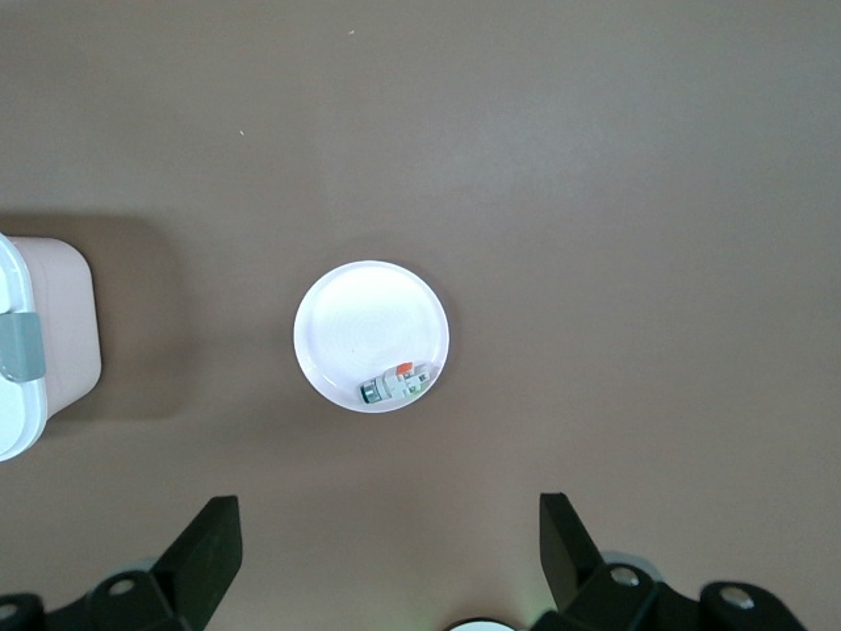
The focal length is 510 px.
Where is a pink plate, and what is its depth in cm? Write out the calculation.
Pixel: (356, 321)
Edges: (293, 337), (450, 337)
Apparent size = 450 - 293 = 157 px
Actual size ≈ 18.6 cm
Distance from the camera = focal length × actual size / apparent size = 510 × 18.6 / 157 = 60.4 cm
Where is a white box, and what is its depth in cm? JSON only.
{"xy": [41, 329], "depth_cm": 50.3}
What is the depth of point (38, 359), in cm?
47.9
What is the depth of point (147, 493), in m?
0.662
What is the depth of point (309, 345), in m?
0.614
